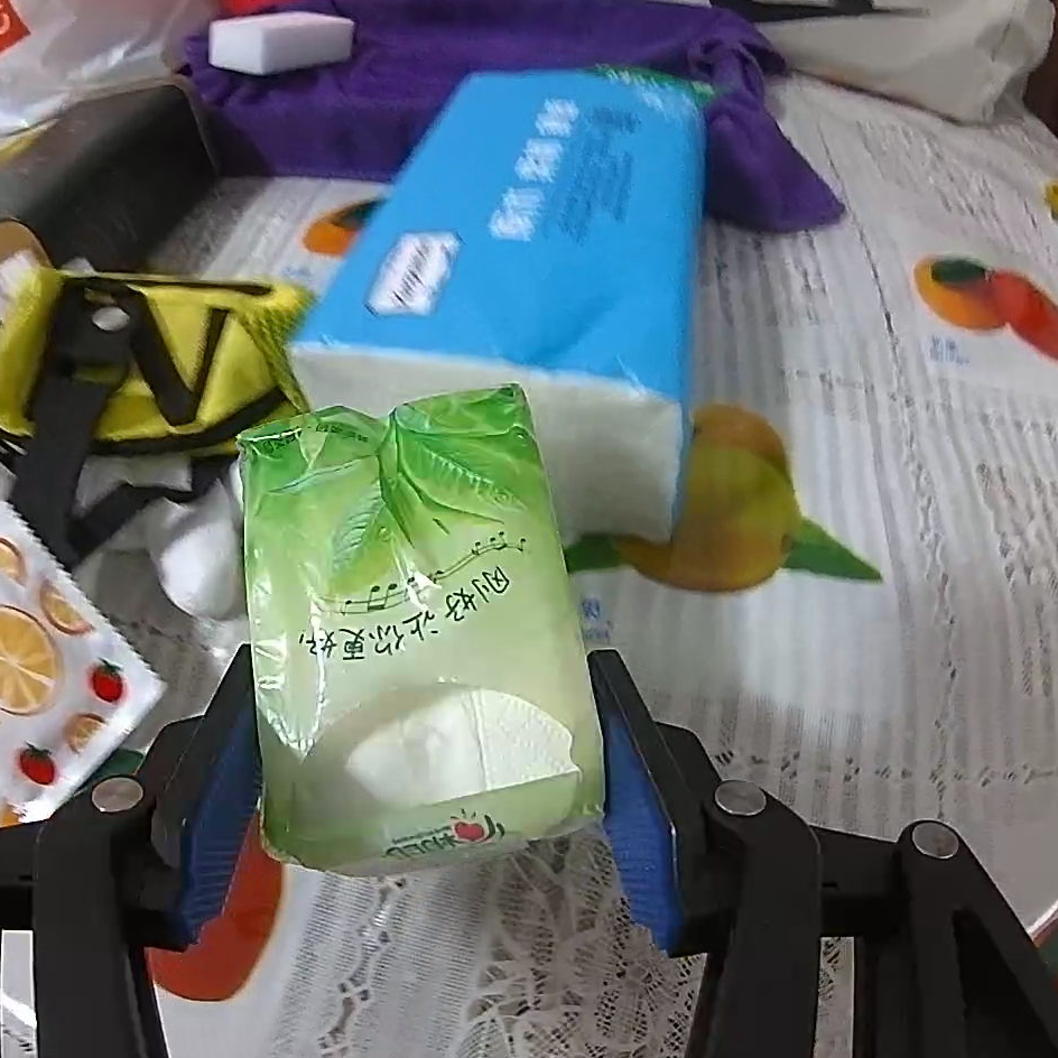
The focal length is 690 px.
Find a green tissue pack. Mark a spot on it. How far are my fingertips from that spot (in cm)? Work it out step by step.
Where the fingertips would meet: at (435, 677), depth ≈ 12.9 cm
Green tissue pack: at (424, 697), depth ≈ 9.4 cm
Forward = object depth - fingertip depth = 9.4 - 12.9 = -3.5 cm
Right of the fingertips ≈ -0.2 cm
Down from the fingertips ≈ -0.7 cm
Distance = sqrt(forward^2 + right^2 + down^2) = sqrt((-3.5)^2 + (-0.2)^2 + (-0.7)^2) = 3.6 cm
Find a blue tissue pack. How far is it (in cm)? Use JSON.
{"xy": [529, 248], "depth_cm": 15.1}
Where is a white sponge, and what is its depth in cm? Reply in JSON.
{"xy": [275, 40], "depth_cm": 34.2}
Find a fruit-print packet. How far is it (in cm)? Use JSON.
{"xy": [7, 652], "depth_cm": 14.5}
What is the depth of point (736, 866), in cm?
6.3
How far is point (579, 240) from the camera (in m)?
0.150
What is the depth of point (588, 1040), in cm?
10.2
